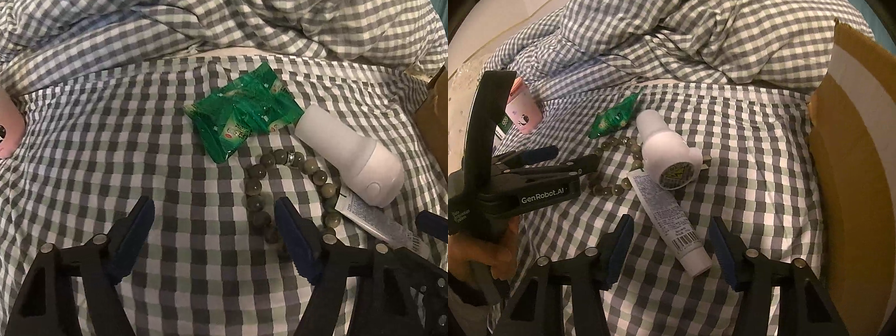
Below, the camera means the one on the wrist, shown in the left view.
The gingham bed sheet at (124, 132) lies at roughly sixteen centimetres from the camera.
Width-wise, the snack packet at (240, 113) comes in at eight centimetres.
The snack packet at (240, 113) sits fourteen centimetres from the camera.
The vector from the gingham bed sheet at (124, 132) to the snack packet at (240, 113) has a length of ten centimetres.
